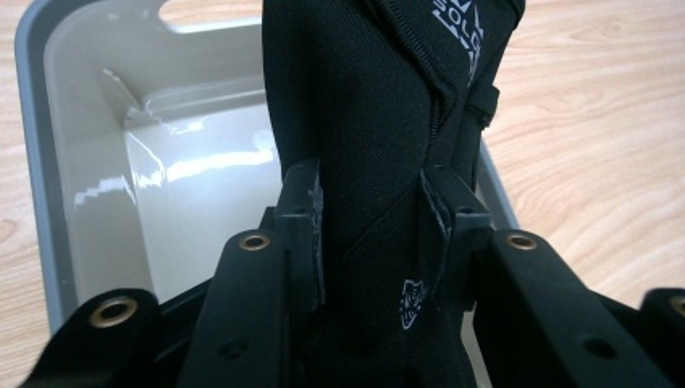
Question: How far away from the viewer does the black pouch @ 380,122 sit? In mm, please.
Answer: Looks like 87 millimeters.

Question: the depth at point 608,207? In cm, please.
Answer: It's roughly 29.7 centimeters from the lens.

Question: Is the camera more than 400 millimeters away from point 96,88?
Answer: No

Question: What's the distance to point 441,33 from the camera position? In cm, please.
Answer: It's about 8.8 centimeters away.

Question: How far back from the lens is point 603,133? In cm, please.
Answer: 31.8 centimeters.

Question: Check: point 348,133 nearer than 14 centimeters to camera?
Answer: Yes

